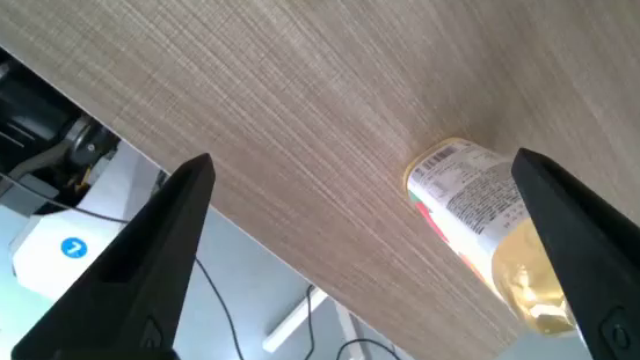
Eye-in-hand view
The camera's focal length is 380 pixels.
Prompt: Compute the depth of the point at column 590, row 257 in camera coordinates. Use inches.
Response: 3.4 in

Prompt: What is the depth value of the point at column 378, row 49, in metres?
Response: 0.257 m

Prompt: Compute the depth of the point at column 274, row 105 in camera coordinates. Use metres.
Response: 0.257 m

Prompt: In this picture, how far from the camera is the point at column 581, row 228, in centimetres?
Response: 8.9 cm

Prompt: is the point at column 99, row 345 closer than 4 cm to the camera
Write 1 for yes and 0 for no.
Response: 0

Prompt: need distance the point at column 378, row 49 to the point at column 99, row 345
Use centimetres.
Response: 23.8 cm

